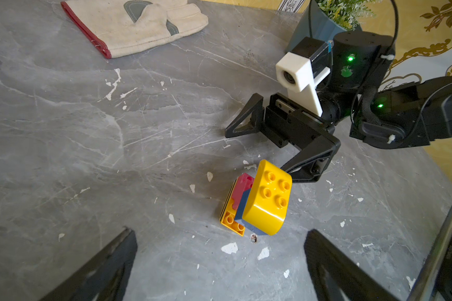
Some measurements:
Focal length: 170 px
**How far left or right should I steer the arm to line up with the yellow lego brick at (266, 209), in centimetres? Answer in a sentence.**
The side-to-side move that centers the gripper on the yellow lego brick at (266, 209) is 4cm right.

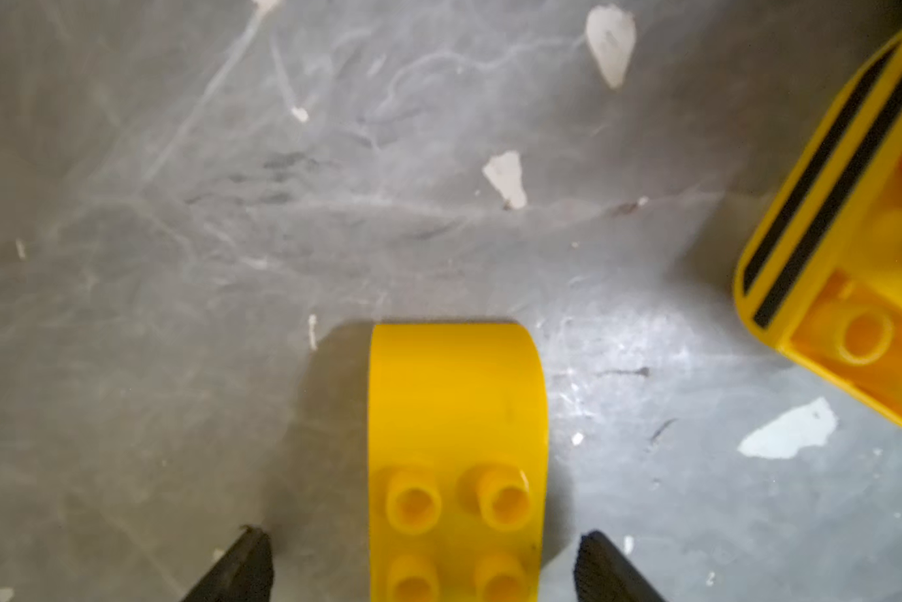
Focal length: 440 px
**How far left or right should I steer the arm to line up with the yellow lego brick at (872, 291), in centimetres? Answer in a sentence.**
The side-to-side move that centers the gripper on the yellow lego brick at (872, 291) is 7cm right.

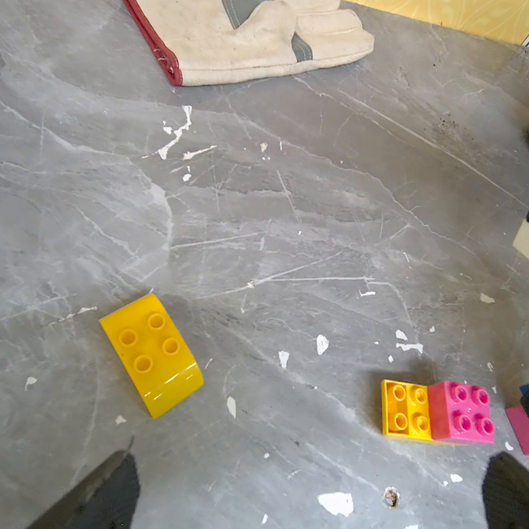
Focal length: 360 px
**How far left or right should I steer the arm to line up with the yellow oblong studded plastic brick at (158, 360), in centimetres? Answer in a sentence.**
The side-to-side move that centers the gripper on the yellow oblong studded plastic brick at (158, 360) is 8cm left.

